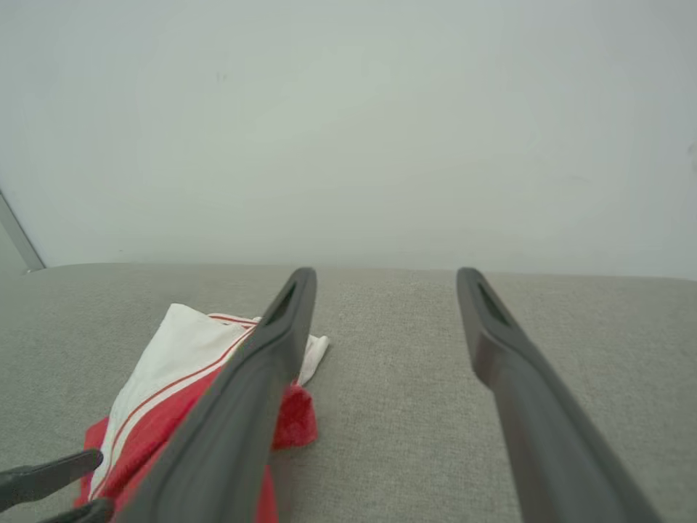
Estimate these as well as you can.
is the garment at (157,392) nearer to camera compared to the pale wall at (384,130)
Yes
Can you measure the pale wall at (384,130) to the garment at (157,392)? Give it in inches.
About 18.5 inches
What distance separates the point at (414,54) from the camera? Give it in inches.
About 19.3 inches
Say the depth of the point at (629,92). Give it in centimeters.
About 43.8 centimeters
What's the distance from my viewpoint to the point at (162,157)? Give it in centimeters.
About 68.3 centimeters
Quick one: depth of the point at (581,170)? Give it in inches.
About 19.6 inches
